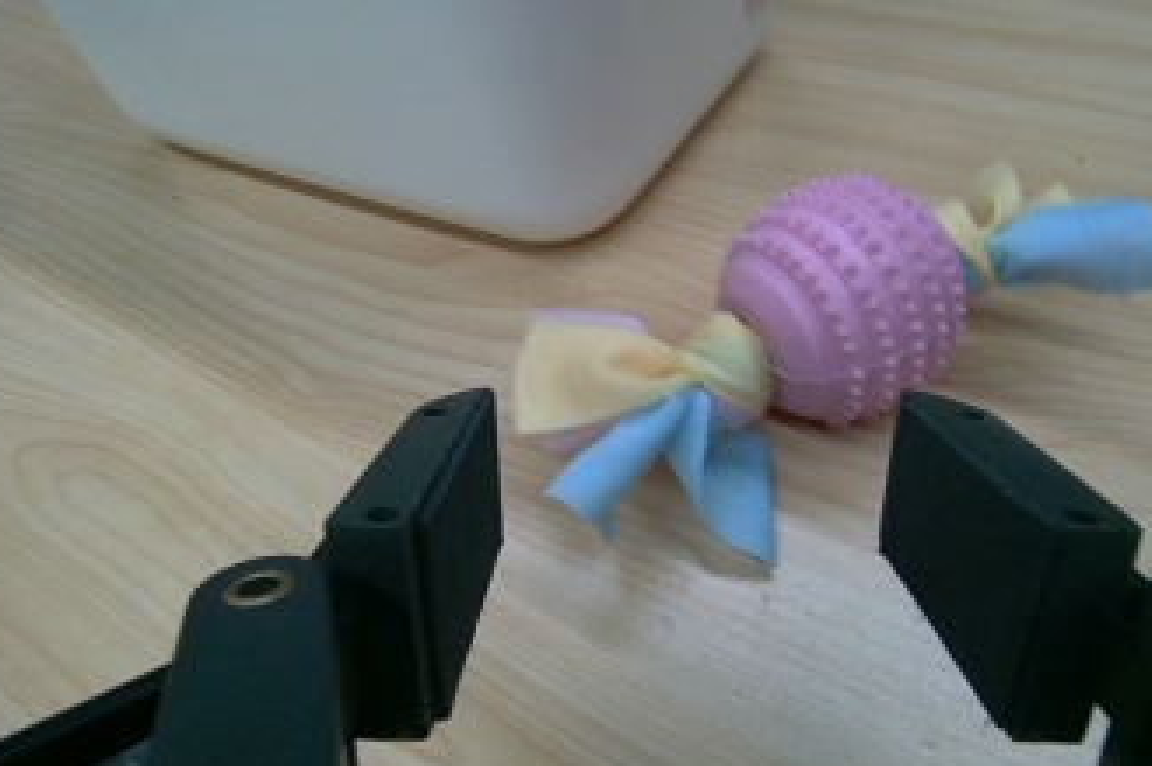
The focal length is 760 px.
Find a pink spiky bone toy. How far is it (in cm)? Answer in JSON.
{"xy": [859, 267], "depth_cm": 16.0}
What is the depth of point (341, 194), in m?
0.289
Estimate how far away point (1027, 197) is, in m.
0.243
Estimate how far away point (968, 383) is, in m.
0.201
